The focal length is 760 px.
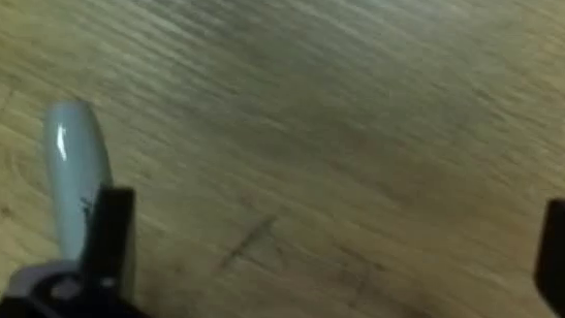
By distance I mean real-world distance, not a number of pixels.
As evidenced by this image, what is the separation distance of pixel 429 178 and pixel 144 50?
94mm

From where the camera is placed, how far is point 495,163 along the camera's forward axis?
236 millimetres

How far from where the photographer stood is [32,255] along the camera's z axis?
225 millimetres

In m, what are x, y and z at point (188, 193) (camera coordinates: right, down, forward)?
(-0.029, 0.011, 0.229)

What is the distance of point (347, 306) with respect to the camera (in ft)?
0.763

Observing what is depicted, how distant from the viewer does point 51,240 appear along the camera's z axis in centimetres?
22.6

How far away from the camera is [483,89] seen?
0.236 m

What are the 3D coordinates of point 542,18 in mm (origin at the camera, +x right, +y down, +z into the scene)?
(76, -42, 237)

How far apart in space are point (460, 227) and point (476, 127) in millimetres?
30

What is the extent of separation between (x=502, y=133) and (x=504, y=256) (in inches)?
1.44

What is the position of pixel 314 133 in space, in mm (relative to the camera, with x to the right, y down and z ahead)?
(9, -8, 232)

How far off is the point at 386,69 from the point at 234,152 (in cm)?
5.2

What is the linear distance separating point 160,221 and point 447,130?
0.090 metres

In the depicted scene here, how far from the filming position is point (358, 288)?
233 mm

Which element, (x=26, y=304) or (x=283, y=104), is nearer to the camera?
(x=26, y=304)

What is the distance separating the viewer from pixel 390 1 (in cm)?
23.4

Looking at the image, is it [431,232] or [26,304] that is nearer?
[26,304]

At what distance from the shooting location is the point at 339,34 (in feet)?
0.763

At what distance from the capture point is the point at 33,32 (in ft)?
0.741
